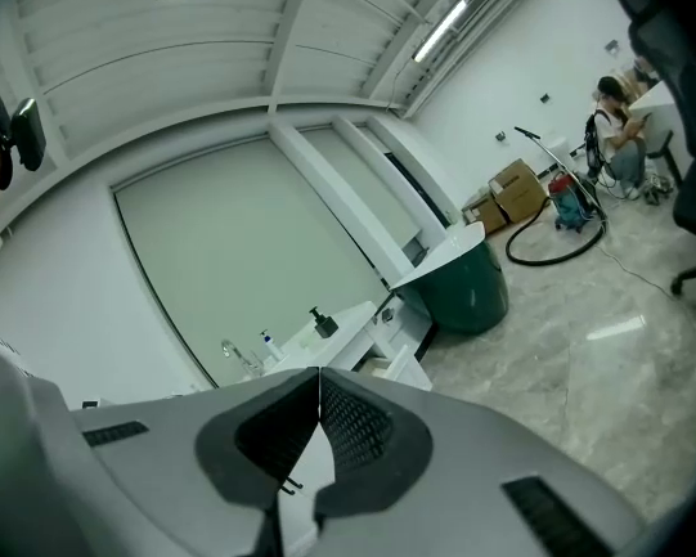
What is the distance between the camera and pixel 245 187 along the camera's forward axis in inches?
54.06

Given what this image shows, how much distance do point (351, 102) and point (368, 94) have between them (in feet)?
1.295

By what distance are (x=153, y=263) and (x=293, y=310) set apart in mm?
1007

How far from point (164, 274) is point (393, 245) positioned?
1780mm

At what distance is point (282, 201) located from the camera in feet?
4.984

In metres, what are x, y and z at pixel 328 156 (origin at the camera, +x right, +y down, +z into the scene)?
(-0.195, -1.402, 1.992)

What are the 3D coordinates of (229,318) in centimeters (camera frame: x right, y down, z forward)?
(-72.9, 25.6, 106.8)

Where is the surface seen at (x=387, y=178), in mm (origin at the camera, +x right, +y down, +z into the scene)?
(515, -1235, 2244)

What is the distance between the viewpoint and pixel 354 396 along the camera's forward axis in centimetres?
7.9

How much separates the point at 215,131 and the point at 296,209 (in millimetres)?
1031

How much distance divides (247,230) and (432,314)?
1446 millimetres

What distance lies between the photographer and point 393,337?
136.7 centimetres

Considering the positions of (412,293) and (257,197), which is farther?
(257,197)

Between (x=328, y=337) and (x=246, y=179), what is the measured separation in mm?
1469

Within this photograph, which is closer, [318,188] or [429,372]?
[429,372]

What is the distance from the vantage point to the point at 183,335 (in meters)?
0.892

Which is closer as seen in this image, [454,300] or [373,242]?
[454,300]

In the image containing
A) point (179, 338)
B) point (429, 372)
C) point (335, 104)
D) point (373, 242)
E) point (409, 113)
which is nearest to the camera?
point (179, 338)

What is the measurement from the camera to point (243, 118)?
1.352 meters

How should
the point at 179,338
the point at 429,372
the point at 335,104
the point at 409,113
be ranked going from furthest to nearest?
the point at 409,113
the point at 335,104
the point at 429,372
the point at 179,338

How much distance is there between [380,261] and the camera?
1.757 m

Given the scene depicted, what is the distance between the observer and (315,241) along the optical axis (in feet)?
5.159

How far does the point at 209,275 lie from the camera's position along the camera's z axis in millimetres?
1066
